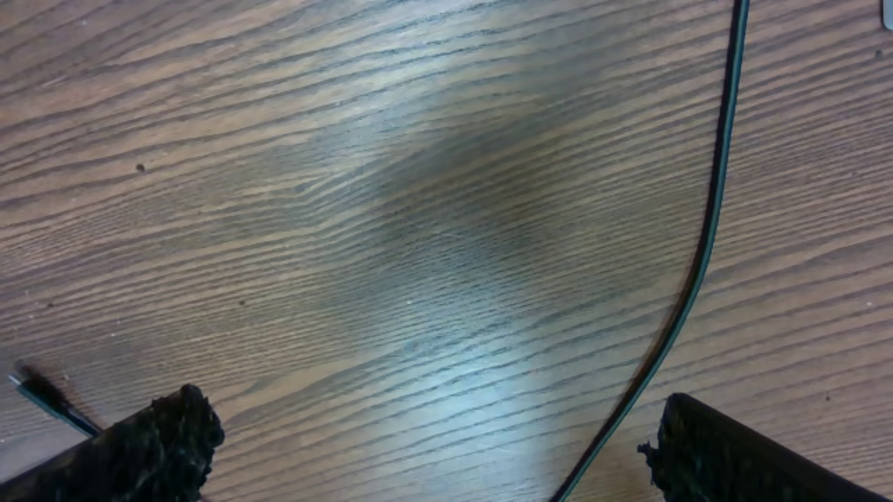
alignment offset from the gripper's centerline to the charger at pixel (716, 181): Right 11.9 centimeters, then up 1.6 centimeters
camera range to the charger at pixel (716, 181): 19.7 centimeters
